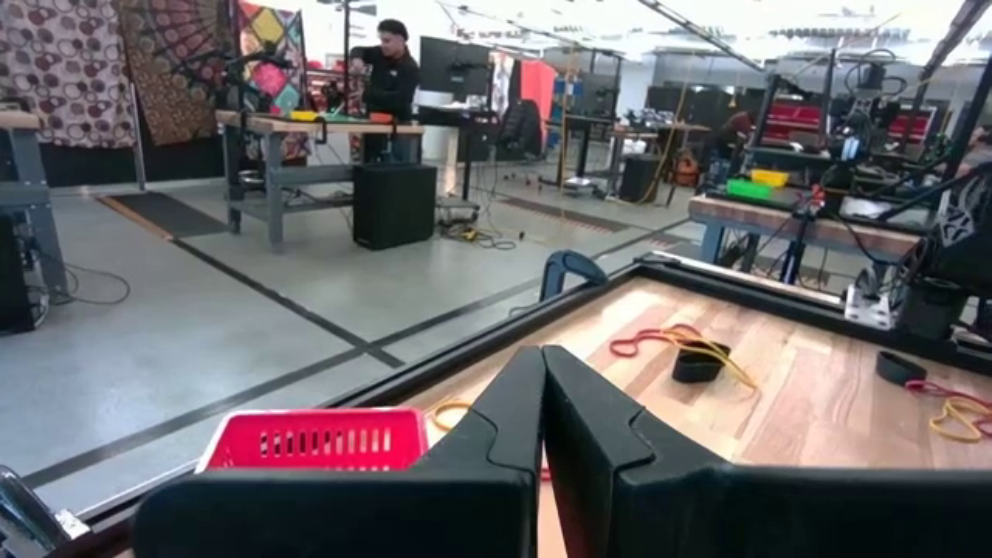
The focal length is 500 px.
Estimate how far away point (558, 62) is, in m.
5.049
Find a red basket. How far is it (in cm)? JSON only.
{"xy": [335, 439], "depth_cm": 29.3}
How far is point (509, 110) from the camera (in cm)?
466.4
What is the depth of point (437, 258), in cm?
362.6
